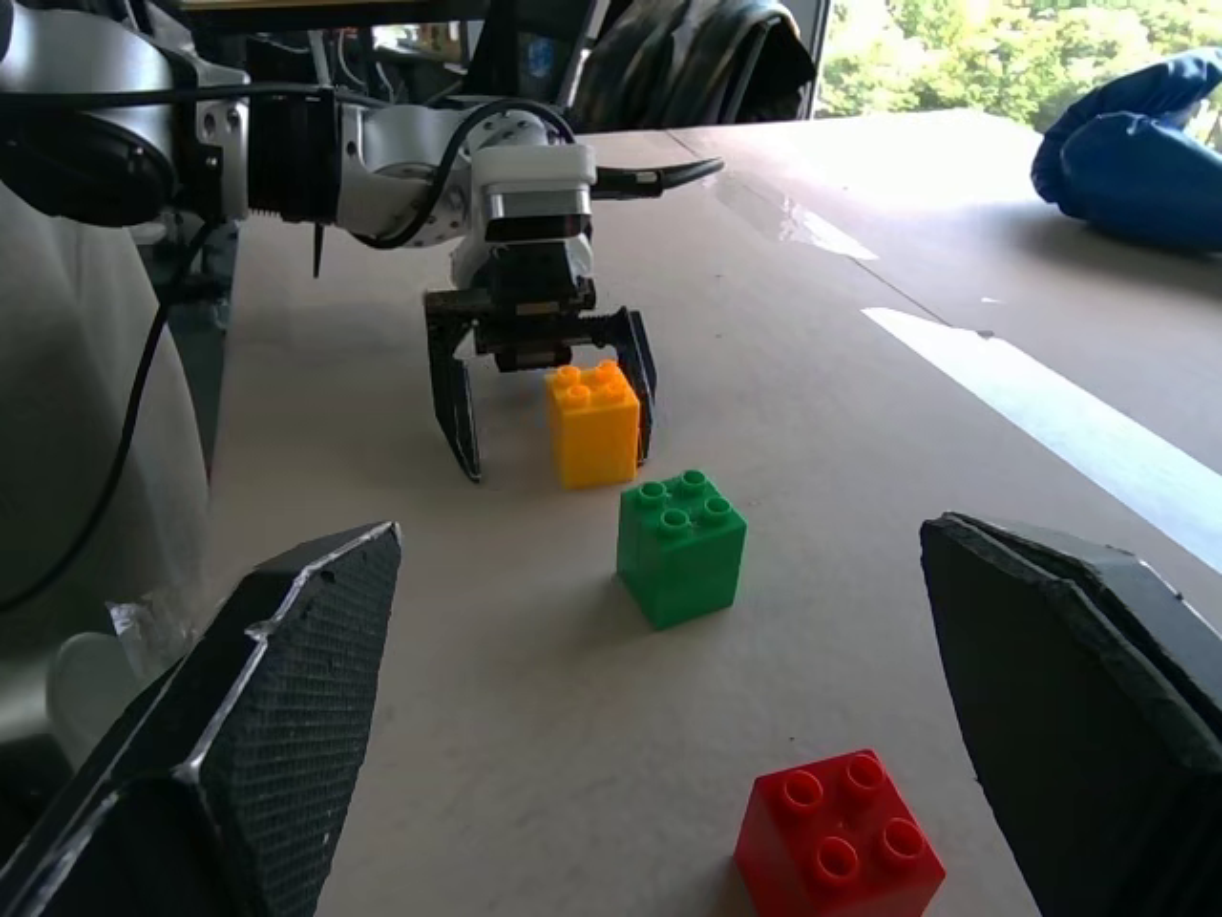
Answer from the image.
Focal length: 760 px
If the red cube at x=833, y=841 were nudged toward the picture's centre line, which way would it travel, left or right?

left

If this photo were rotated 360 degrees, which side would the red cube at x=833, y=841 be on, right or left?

right

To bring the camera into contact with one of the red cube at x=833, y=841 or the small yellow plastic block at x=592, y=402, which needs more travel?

the small yellow plastic block

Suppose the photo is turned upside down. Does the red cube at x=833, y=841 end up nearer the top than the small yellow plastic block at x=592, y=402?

yes

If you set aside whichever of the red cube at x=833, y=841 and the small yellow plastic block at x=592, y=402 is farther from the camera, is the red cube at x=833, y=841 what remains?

yes

